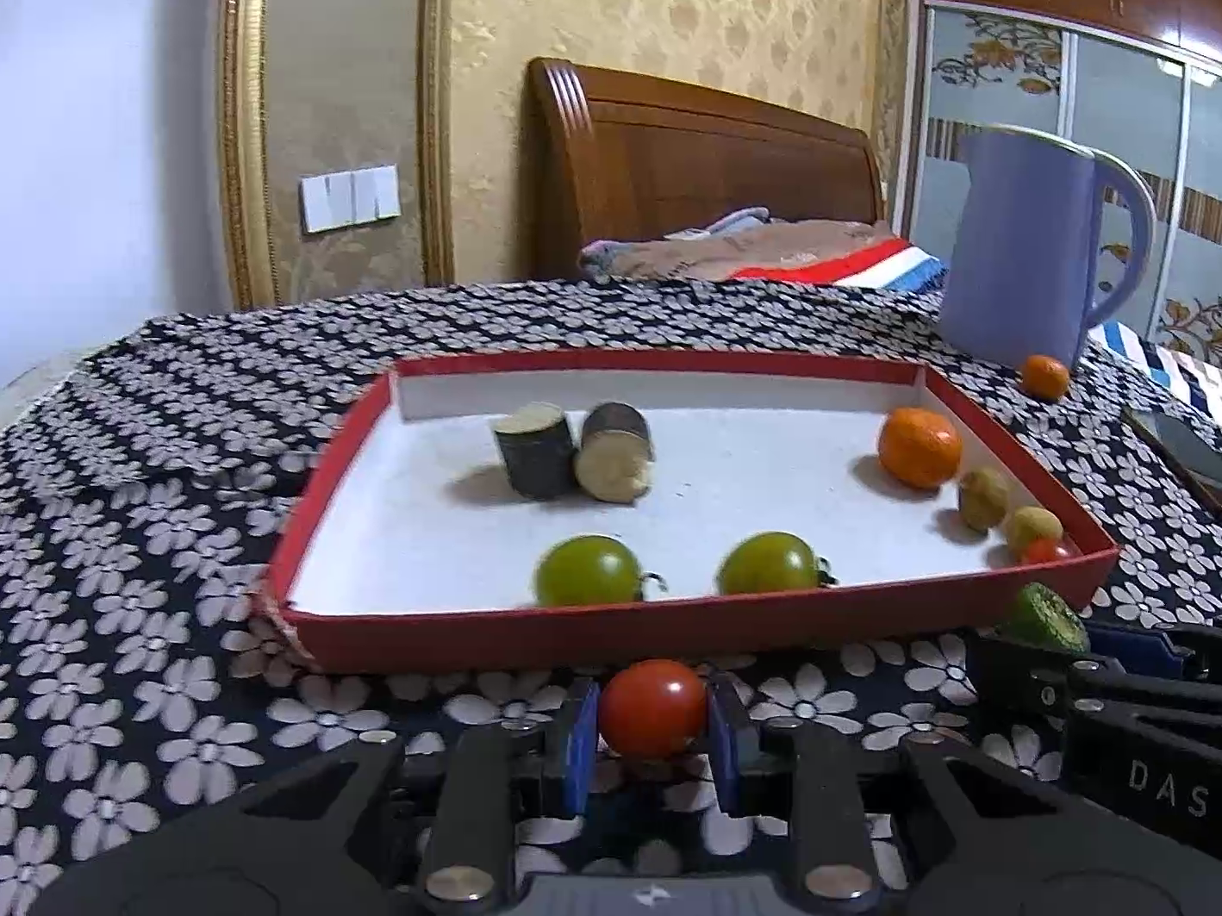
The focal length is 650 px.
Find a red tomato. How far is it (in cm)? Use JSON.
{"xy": [655, 709], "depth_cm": 13.5}
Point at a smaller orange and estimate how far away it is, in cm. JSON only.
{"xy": [1045, 377], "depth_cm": 44.9}
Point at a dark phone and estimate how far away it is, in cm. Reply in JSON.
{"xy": [1200, 470], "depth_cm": 35.3}
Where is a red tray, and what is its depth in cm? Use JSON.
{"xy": [701, 630], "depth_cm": 19.5}
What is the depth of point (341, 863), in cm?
5.9
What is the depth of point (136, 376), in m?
0.438
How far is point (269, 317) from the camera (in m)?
0.563
